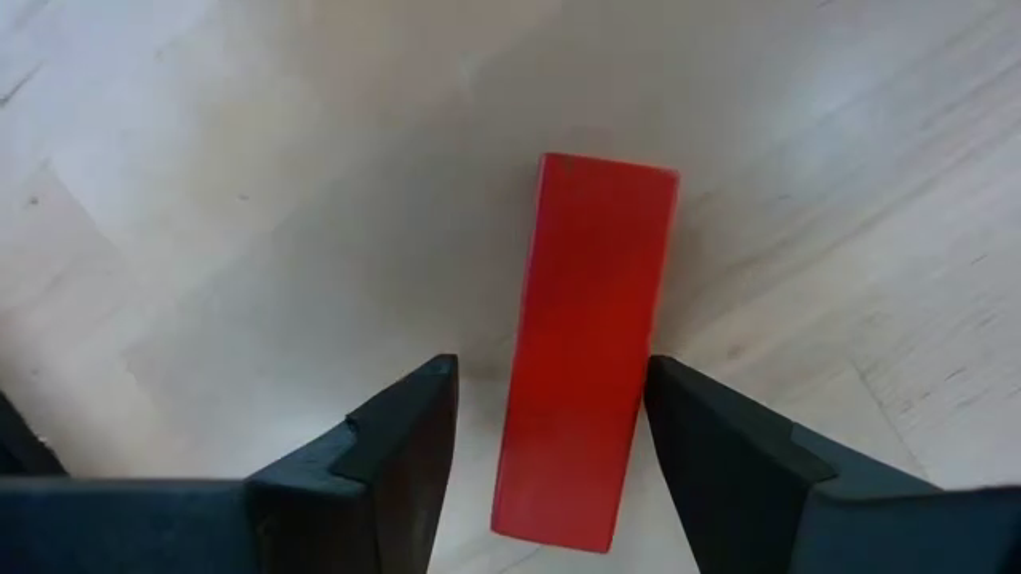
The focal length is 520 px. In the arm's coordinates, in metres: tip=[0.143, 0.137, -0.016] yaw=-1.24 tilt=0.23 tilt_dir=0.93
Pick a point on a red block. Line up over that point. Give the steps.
Red block: at (583, 345)
Spot straight below the gripper: (561, 381)
Gap right in the picture ≈ 0.004 m
Gap up in the picture ≈ 0.011 m
Picture right, in the arm's axes = (cos(yaw), sin(yaw)) = (cos(-1.24), sin(-1.24)) = (0.325, -0.946)
Picture up, in the arm's axes = (-sin(yaw), cos(yaw)) = (0.946, 0.325)
Move = gap right × picture right + gap up × picture up = 0.004 × (0.325, -0.946) + 0.011 × (0.946, 0.325) = (0.012, 0.000) m
Goal = tip + move = (0.143, 0.137) + (0.012, 0.000) = (0.155, 0.137) m
Distance to move = √(0.012² + 0.000²) = 0.012 m
Already lined up (within 0.02 m)? 0.012 < 0.02, so yes
